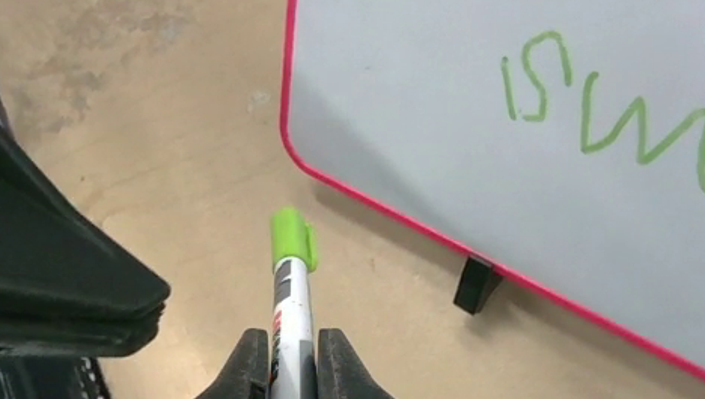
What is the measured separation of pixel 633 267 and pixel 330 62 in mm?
172

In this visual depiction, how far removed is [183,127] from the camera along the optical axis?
1.522 feet

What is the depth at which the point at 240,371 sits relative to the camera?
110 millimetres

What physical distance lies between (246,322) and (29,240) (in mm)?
272

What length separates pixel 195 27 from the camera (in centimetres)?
50.1

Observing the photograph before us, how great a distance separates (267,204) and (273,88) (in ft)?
0.284

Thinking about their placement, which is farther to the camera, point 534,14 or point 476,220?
point 476,220

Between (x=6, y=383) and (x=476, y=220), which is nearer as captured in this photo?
(x=476, y=220)

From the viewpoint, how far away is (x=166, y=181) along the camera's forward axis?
17.65 inches

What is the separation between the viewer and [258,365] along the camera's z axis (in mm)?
114

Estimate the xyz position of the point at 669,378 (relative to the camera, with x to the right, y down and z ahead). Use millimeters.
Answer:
(152, 87, 317)

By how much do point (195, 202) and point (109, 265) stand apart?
31.2 centimetres

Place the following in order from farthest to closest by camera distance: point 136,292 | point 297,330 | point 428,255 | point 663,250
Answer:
point 428,255 → point 663,250 → point 297,330 → point 136,292

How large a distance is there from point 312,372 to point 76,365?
12.89 inches

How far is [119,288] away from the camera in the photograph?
4.89 inches

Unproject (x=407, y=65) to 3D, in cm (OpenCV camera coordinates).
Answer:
(2.4, -6.1, 31.4)

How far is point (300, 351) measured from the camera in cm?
13.9

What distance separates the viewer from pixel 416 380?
1.140 feet

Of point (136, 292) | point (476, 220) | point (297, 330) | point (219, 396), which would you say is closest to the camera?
point (219, 396)

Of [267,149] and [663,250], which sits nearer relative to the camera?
[663,250]

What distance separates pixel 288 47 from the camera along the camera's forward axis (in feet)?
1.152

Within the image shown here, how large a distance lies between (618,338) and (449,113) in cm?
14.1

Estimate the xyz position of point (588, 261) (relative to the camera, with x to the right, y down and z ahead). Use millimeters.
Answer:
(105, 28, 300)
